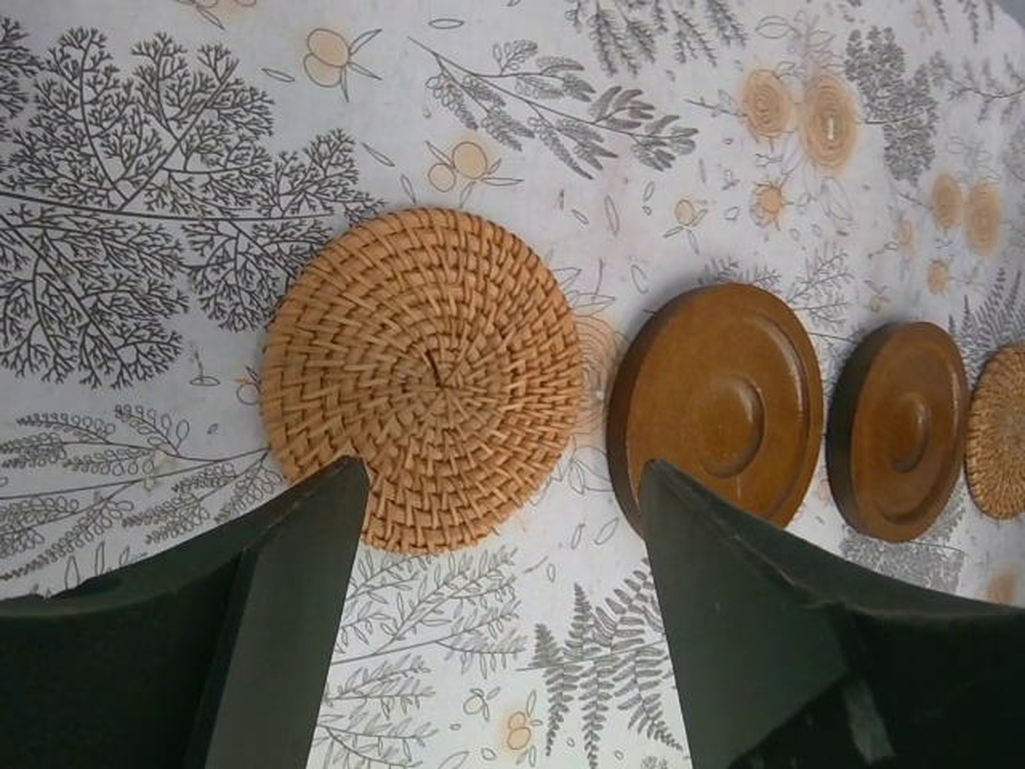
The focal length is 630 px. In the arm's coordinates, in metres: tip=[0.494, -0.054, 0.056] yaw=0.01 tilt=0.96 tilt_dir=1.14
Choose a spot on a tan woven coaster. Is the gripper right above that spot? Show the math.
Tan woven coaster: at (422, 353)
Going straight down, the gripper lands at: (435, 452)
Gap right in the picture ≈ -0.005 m
Gap up in the picture ≈ 0.029 m
Picture right, in the arm's axes = (cos(yaw), sin(yaw)) = (cos(0.01), sin(0.01)) = (1.000, 0.010)
Picture up, in the arm's axes = (-sin(yaw), cos(yaw)) = (-0.010, 1.000)
Move = gap right × picture right + gap up × picture up = -0.005 × (1.000, 0.010) + 0.029 × (-0.010, 1.000) = (-0.005, 0.029) m
Target = tip + move = (0.494, -0.054) + (-0.005, 0.029) = (0.489, -0.025) m
Length of the move = √((-0.005)² + 0.029²) = 0.029 m
Lined up (within 0.02 m)? 0.029 ≥ 0.02, so no
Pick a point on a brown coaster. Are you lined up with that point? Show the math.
Brown coaster: at (716, 391)
Going straight down, the gripper lands at: (435, 452)
Gap right in the picture ≈ 0.114 m
Gap up in the picture ≈ 0.016 m
Picture right, in the arm's axes = (cos(yaw), sin(yaw)) = (cos(0.01), sin(0.01)) = (1.000, 0.010)
Picture up, in the arm's axes = (-sin(yaw), cos(yaw)) = (-0.010, 1.000)
Move = gap right × picture right + gap up × picture up = 0.114 × (1.000, 0.010) + 0.016 × (-0.010, 1.000) = (0.114, 0.017) m
Target = tip + move = (0.494, -0.054) + (0.114, 0.017) = (0.608, -0.037) m
Length of the move = √(0.114² + 0.017²) = 0.115 m
Lined up (within 0.02 m)? 0.115 ≥ 0.02, so no
